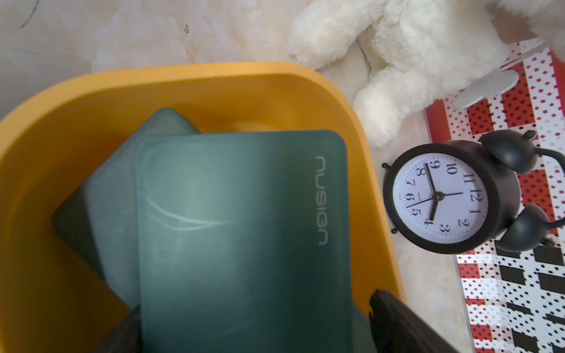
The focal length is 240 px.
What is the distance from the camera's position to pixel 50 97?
0.228 ft

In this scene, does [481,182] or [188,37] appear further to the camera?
[481,182]

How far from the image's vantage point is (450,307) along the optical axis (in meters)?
0.297

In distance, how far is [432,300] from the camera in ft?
0.918

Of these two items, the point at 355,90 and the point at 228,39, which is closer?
the point at 228,39

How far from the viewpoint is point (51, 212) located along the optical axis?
0.089 meters

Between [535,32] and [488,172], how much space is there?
8.6 centimetres

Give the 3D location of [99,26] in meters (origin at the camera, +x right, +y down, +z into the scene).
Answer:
(-0.107, -0.081, 0.131)

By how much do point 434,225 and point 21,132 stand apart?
262 mm

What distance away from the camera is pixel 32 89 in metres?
0.114

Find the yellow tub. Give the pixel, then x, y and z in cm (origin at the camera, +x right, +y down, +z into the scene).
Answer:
[181,74], at (-4.1, -3.9, 9.4)

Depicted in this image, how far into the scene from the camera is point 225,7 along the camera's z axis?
17.4cm

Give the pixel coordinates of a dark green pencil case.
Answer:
(240,243)

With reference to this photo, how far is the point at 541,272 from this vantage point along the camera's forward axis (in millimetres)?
292

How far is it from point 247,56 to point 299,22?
0.051 m

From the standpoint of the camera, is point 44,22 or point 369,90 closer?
point 44,22

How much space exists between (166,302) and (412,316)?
0.078 meters

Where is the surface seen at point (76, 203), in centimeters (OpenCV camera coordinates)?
(-8.1, 1.0, 8.8)

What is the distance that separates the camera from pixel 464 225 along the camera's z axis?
0.650 ft
